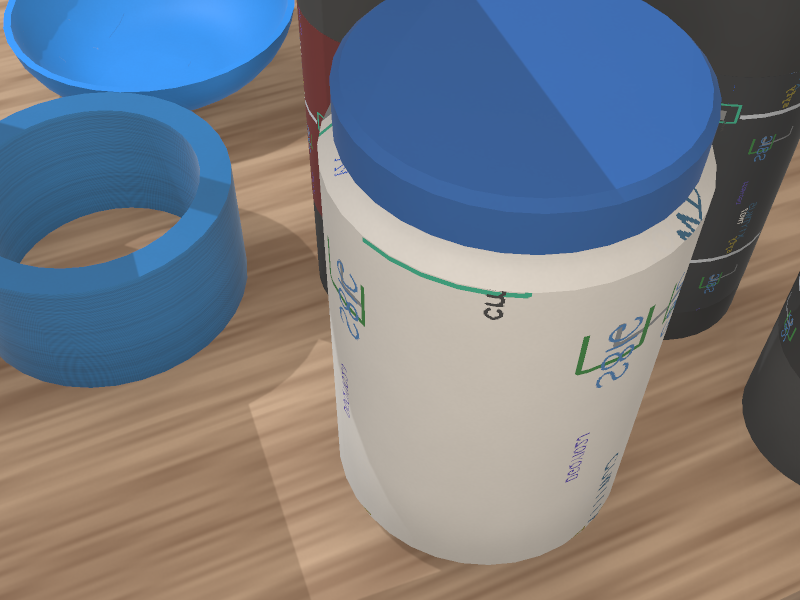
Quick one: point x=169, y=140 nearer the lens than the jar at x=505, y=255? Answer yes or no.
no
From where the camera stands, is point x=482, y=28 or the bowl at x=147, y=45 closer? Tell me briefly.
Point x=482, y=28, by the look of it.
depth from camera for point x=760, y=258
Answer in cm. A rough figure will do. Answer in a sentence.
I'd estimate 37 centimetres.
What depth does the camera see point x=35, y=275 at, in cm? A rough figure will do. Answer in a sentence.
Its depth is about 29 centimetres.
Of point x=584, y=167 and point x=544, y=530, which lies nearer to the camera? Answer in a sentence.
Point x=584, y=167 is closest.
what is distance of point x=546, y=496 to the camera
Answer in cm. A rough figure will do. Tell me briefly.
Estimated at 25 centimetres.
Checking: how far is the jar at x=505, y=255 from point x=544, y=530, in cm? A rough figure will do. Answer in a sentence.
My estimate is 11 centimetres.
